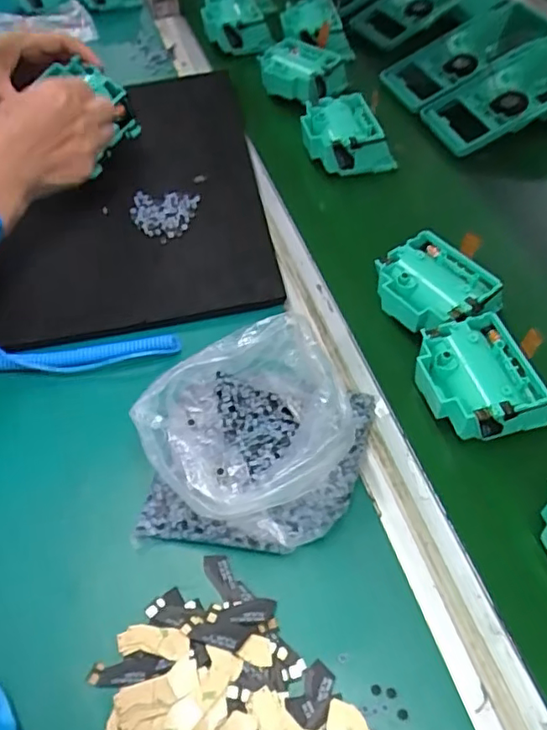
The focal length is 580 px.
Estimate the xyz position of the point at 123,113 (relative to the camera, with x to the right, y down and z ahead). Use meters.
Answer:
(-0.145, -0.243, 0.561)

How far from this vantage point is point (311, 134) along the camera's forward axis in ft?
1.817

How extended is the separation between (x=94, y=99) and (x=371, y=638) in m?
0.430

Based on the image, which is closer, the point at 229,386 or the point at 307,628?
the point at 307,628

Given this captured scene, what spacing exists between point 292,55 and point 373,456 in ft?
1.726

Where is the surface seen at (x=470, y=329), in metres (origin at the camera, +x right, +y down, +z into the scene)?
(0.134, -0.024, 0.394)

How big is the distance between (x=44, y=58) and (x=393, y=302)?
1.345 ft

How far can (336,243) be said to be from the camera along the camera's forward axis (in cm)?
59.7

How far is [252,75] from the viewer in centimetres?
66.6

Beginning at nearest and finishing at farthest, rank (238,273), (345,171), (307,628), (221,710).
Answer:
(221,710) < (307,628) < (238,273) < (345,171)

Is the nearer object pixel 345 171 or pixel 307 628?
pixel 307 628

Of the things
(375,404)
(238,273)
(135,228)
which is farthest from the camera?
(135,228)

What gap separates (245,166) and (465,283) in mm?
255

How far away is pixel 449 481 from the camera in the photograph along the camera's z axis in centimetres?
38.5

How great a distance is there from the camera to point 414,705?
0.946 ft

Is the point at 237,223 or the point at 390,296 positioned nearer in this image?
the point at 390,296

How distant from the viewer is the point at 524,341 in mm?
371

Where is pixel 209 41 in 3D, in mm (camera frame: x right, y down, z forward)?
(-85, -426, 765)

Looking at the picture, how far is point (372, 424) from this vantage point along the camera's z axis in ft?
1.271

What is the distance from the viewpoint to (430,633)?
308mm

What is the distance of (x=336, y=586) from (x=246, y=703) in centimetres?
7.6

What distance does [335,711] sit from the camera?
0.941 feet

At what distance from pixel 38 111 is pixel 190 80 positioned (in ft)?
1.076
